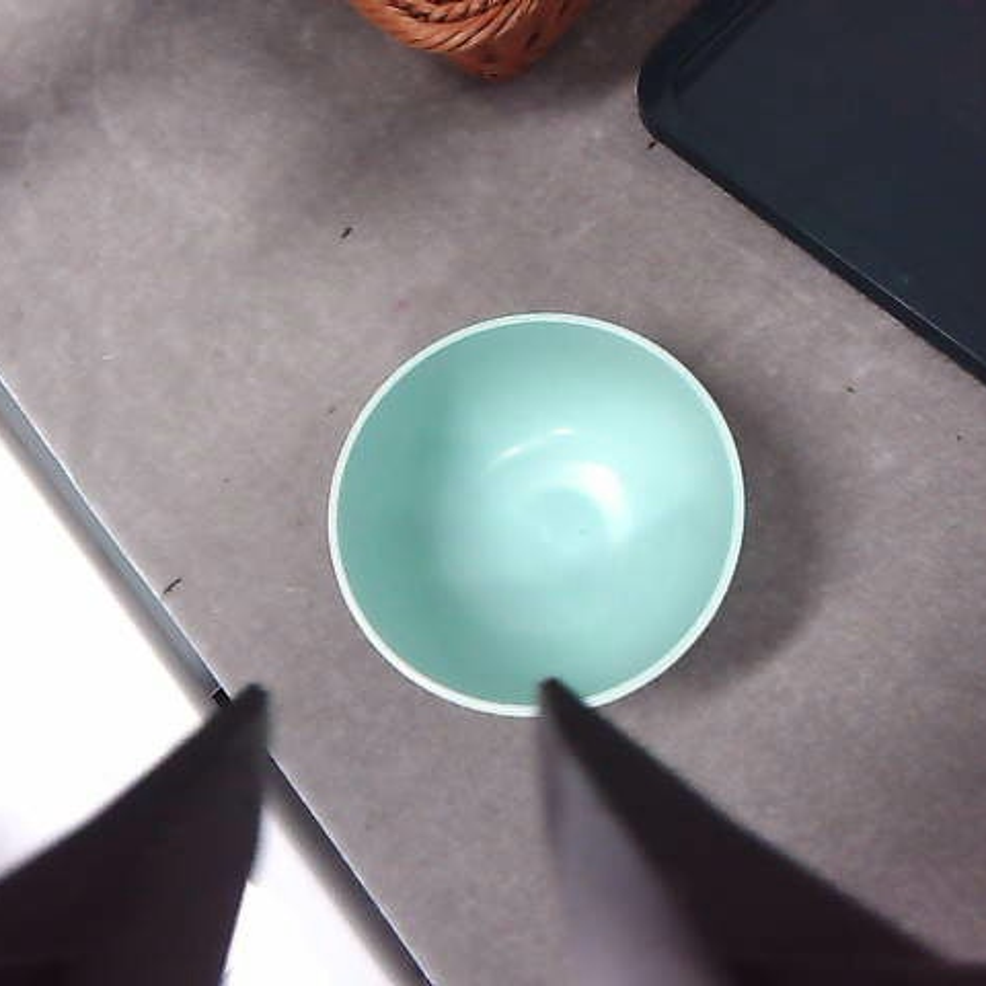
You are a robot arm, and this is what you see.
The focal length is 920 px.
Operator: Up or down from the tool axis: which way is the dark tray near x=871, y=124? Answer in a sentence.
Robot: To aim directly at the dark tray near x=871, y=124, the end effector must shift, in its own frame, up.
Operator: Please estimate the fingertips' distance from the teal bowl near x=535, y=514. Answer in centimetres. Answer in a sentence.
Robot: The distance from the fingertips to the teal bowl near x=535, y=514 is 20.6 cm.
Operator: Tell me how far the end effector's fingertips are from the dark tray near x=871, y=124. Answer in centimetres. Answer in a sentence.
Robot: The distance from the fingertips to the dark tray near x=871, y=124 is 30.1 cm.
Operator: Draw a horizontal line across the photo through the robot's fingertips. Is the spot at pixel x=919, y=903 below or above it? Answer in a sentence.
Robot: The spot at pixel x=919, y=903 appears below the robot's fingertips in the photo.
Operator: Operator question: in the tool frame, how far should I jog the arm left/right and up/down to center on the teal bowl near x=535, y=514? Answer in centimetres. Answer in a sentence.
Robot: To line the gripper up with the teal bowl near x=535, y=514 in its own frame, it should move 4.7 cm right and 5.2 cm down.
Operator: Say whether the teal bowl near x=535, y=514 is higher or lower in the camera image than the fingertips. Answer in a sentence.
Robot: In the camera image, the teal bowl near x=535, y=514 appears higher than the fingertips.
